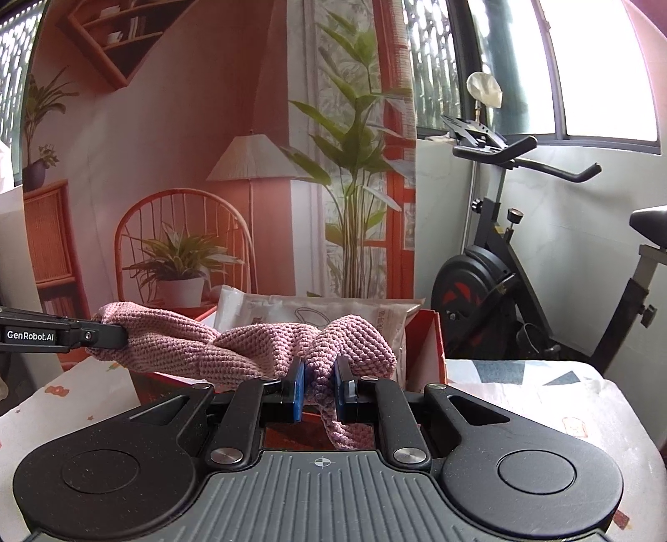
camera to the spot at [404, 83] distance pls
78.6 centimetres
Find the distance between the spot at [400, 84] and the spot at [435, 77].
87.8 centimetres
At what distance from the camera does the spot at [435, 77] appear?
134.4 centimetres
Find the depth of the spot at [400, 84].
78.6 centimetres
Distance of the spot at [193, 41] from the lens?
61.0 centimetres
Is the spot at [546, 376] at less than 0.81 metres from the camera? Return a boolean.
true
